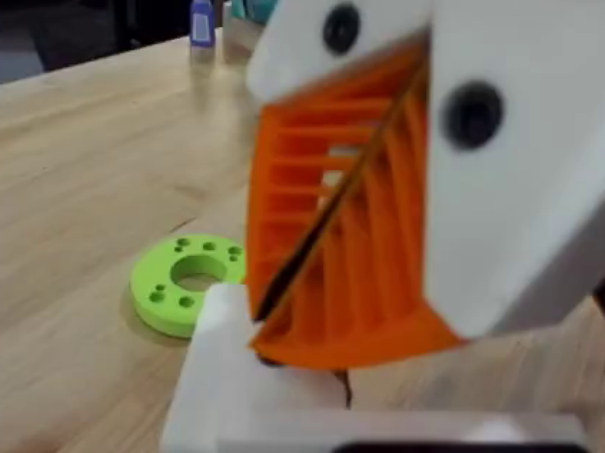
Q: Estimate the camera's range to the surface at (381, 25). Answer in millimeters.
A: 114
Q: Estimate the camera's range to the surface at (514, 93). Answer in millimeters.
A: 82
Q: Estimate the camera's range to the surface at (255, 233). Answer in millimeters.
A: 149
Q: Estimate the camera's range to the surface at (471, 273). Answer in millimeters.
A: 86
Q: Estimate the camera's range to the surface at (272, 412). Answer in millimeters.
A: 104
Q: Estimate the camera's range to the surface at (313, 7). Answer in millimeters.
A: 131
